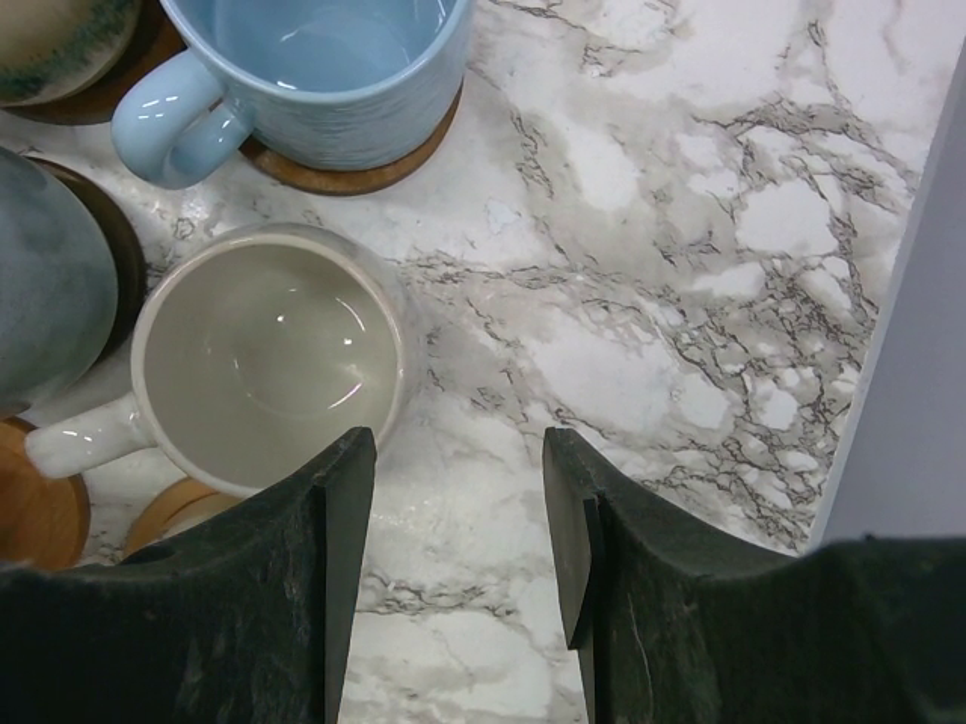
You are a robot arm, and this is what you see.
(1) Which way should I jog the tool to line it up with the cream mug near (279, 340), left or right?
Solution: The answer is left.
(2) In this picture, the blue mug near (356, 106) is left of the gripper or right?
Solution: The answer is left.
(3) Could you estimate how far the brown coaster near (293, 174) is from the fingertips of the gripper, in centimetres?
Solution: approx 15.5cm
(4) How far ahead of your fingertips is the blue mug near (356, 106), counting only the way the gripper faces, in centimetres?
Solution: 8.9cm more.
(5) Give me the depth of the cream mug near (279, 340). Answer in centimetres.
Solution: The camera is 25.5cm from the cream mug near (279, 340).
